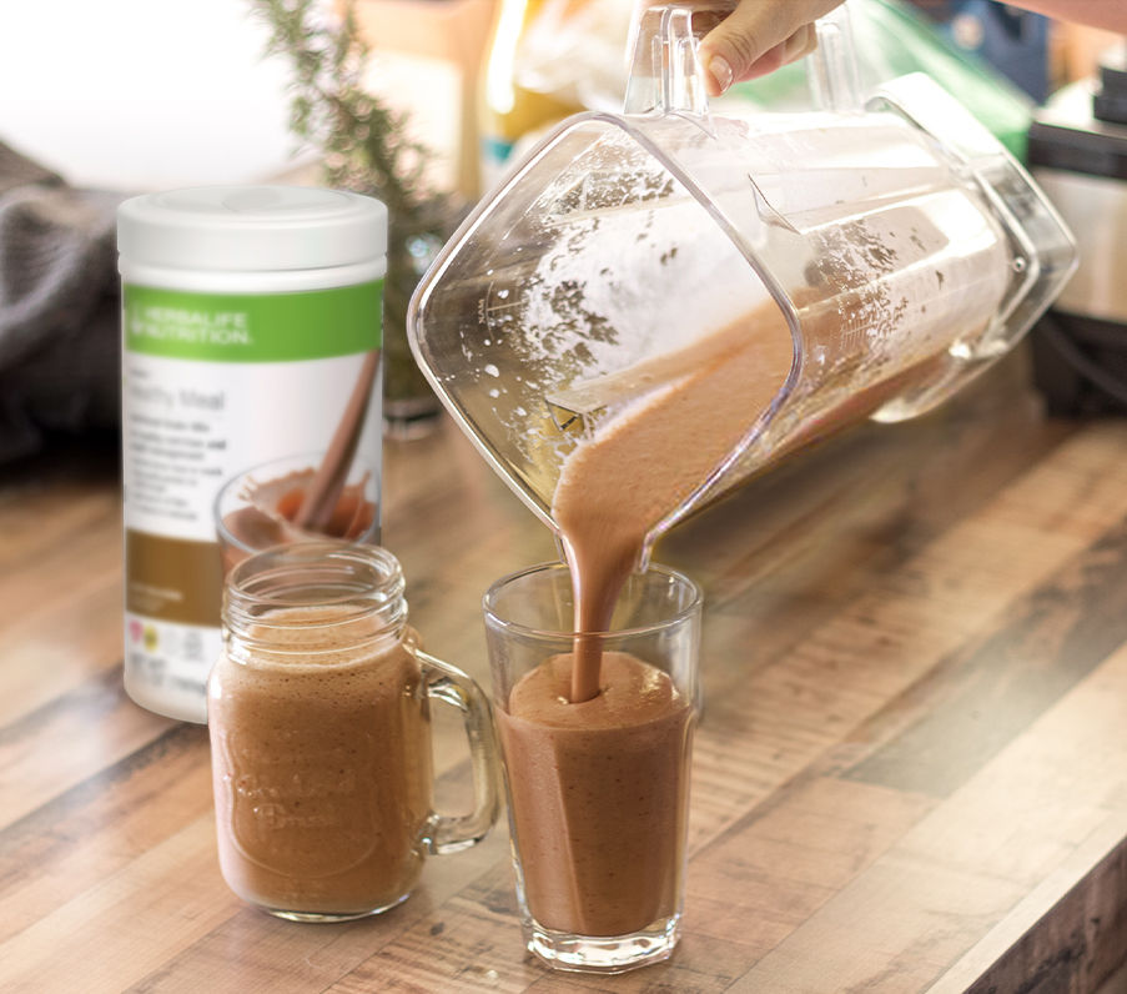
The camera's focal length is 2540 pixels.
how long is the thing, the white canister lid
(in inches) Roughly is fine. Roughly 4 inches
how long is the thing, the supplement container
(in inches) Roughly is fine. Roughly 8 inches
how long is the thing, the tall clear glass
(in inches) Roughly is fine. Roughly 6 inches
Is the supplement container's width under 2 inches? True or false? False
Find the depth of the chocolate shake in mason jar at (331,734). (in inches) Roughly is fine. Roughly 35 inches
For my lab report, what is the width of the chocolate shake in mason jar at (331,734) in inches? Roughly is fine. Roughly 4 inches
